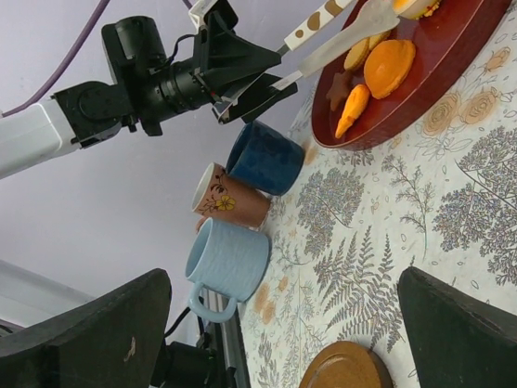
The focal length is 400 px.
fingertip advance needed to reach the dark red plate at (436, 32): 30.6 centimetres
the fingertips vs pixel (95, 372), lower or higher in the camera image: Higher
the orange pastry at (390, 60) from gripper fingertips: 33.1 centimetres
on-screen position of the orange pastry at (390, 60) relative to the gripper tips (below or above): Above
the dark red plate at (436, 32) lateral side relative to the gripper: Right
